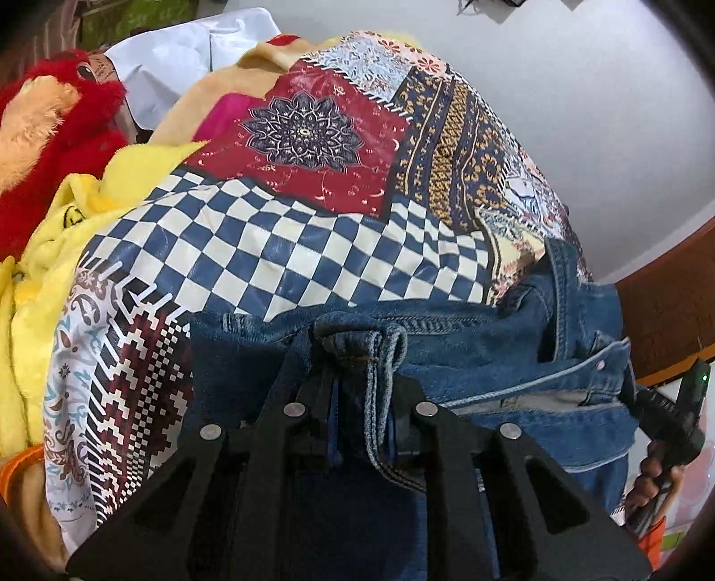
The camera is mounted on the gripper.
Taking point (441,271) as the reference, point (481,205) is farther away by 0.10 metres.
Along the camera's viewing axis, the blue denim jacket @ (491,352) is 0.14 metres out.
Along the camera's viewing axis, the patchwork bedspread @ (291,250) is 0.14 metres out.
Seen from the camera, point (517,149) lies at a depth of 0.46 metres.
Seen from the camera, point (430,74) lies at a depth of 0.32 metres.
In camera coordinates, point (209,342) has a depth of 0.10 metres.
